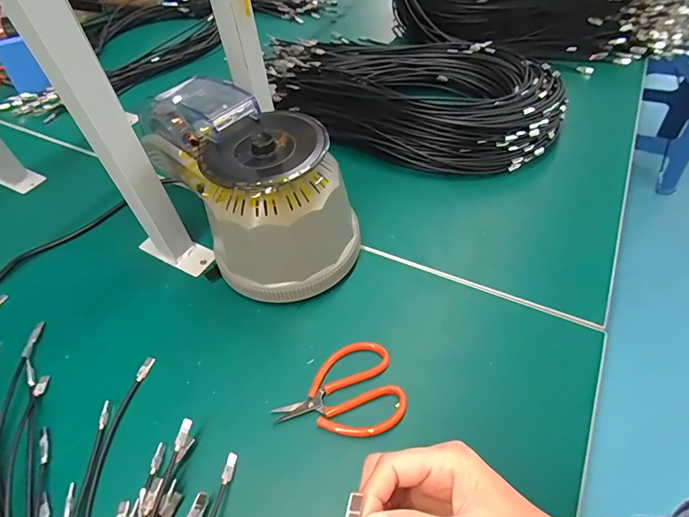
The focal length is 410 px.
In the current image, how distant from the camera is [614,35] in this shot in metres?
0.710

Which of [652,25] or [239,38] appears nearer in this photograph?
[239,38]

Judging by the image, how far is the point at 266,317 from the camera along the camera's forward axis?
1.405 feet

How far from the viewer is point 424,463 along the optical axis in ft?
0.747

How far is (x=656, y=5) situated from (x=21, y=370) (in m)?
1.048

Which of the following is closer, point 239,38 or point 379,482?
point 379,482

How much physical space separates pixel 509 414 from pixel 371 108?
0.411 m

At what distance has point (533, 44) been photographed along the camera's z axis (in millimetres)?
731

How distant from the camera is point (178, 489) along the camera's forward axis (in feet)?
1.080

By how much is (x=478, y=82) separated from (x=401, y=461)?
23.46 inches

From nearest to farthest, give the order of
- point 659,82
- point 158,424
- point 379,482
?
point 379,482
point 158,424
point 659,82

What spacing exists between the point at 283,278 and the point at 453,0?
0.621 meters

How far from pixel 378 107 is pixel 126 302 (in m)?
0.395

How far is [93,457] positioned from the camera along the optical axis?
34.6cm

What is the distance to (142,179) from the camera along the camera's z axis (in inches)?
15.76

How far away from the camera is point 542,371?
393 millimetres

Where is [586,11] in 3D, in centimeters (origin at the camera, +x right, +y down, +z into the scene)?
(41.1, -41.9, 69.6)

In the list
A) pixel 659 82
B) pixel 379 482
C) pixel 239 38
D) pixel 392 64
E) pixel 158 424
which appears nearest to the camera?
pixel 379 482

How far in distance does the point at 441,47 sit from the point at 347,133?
10.28 inches

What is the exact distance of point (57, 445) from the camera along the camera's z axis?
14.17 inches

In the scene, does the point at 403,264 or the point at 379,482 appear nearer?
the point at 379,482

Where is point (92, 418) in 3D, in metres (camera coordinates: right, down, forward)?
(-0.231, 0.146, 0.375)

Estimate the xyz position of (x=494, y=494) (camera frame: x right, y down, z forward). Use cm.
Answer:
(7.8, 12.3, 21.4)
